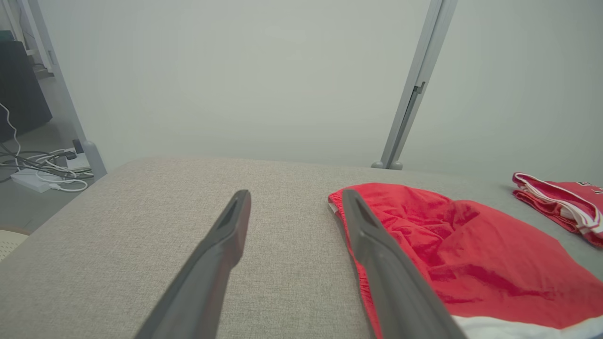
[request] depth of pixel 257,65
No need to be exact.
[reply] 24 inches.
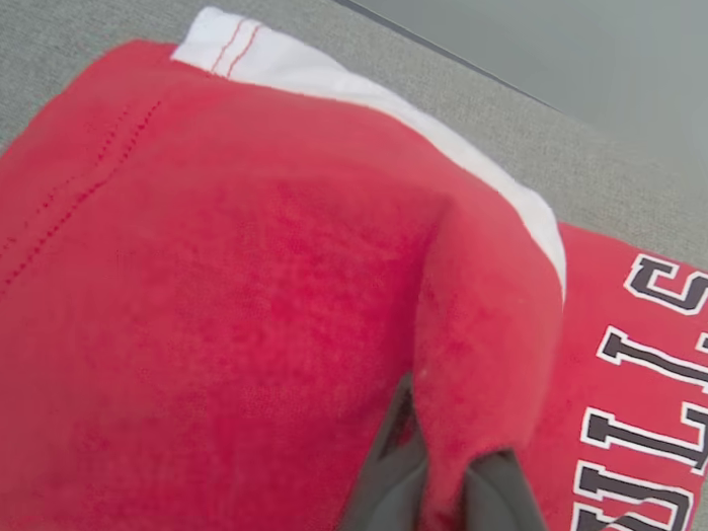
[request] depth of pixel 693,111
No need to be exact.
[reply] 19 inches.
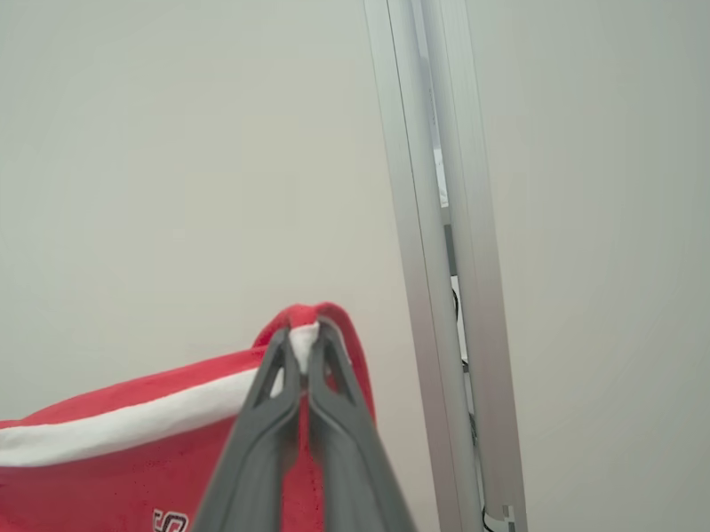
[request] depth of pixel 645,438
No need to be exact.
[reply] 13 inches.
